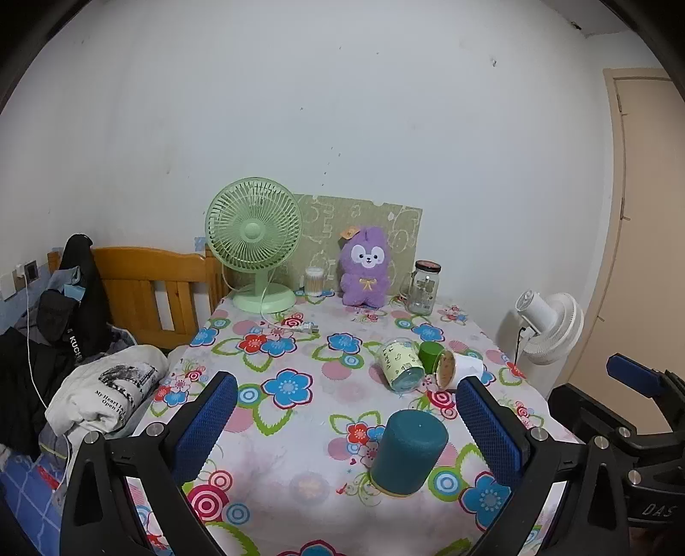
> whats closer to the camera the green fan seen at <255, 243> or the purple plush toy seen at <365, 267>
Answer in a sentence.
That's the green fan.
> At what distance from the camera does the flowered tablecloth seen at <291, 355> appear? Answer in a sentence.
I'd say 19.4 inches.
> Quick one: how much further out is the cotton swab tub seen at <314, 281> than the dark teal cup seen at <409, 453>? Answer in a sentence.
The cotton swab tub seen at <314, 281> sits 21.6 inches further back.
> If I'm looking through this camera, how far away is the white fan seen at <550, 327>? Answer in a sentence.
I'd say 28.4 inches.
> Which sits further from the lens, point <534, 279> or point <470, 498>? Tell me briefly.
Farther: point <534, 279>
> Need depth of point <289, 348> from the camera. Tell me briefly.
20.3 inches from the camera.
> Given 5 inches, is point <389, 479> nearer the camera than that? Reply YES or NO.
NO
